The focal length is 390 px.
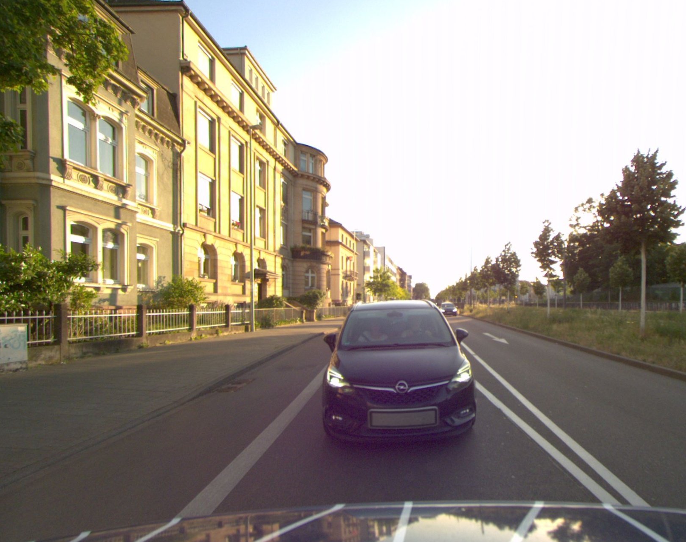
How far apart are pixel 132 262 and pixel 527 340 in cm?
1563

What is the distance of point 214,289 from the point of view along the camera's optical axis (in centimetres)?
2455

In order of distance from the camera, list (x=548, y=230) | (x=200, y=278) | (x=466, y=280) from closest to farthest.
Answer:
1. (x=548, y=230)
2. (x=200, y=278)
3. (x=466, y=280)

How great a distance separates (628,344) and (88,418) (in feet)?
42.0

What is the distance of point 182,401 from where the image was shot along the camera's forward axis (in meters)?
7.28

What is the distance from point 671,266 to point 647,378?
96.8 ft

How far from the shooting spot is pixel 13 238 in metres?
13.4

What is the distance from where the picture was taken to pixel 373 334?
6.02 m

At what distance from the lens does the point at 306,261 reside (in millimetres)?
37420

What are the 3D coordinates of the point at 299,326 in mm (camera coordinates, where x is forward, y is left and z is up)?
(24912, 2512, -3582)

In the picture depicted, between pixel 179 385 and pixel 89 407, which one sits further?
pixel 179 385

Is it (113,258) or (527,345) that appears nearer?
(527,345)

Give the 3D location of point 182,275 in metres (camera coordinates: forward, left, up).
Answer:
(21.13, 7.76, -0.35)

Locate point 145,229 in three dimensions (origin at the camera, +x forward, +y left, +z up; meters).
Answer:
(19.18, 8.43, 1.70)

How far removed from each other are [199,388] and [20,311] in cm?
479

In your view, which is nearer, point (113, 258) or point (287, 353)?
point (287, 353)

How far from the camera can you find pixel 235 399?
7.53 m

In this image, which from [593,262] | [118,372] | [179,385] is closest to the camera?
[179,385]

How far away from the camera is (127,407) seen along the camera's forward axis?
6.92 meters

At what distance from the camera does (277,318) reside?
82.1ft

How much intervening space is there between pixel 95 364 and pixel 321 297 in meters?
22.3

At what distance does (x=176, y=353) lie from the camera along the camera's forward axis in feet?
41.6

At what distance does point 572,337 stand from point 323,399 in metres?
12.0
